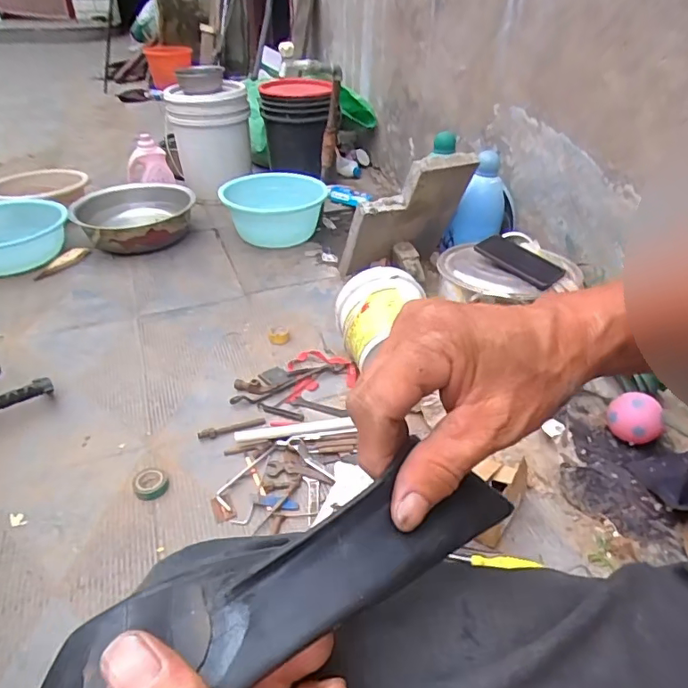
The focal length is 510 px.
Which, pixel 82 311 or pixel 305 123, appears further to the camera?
pixel 305 123

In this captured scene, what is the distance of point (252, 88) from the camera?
2.099m

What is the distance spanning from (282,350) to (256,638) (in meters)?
1.045

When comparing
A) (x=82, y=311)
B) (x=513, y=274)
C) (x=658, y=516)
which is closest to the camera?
(x=658, y=516)

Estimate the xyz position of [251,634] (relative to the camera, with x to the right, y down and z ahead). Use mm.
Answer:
(-30, 96, 167)

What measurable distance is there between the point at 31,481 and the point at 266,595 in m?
0.863

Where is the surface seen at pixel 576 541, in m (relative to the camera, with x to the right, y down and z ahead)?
(0.372, 0.316, 0.811)

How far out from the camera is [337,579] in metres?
0.185

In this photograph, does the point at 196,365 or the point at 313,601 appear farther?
the point at 196,365

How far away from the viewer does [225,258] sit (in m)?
1.518

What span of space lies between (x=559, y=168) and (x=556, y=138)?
7.5cm

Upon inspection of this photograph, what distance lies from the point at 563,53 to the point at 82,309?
49.63 inches

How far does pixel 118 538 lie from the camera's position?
78.4cm

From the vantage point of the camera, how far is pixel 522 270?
0.954m

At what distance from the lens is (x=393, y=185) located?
2.113 m

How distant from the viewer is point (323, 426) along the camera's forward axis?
37.62 inches

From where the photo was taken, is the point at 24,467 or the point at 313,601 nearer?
the point at 313,601

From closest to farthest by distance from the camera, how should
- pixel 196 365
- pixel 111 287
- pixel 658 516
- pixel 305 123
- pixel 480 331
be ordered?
pixel 480 331
pixel 658 516
pixel 196 365
pixel 111 287
pixel 305 123

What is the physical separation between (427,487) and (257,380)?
89.5 centimetres

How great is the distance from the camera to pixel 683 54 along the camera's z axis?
0.876m

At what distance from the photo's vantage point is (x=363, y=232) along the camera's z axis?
1.267m

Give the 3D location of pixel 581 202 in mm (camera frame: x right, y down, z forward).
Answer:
(570, -339, 1217)

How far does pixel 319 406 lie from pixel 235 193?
2.603 feet
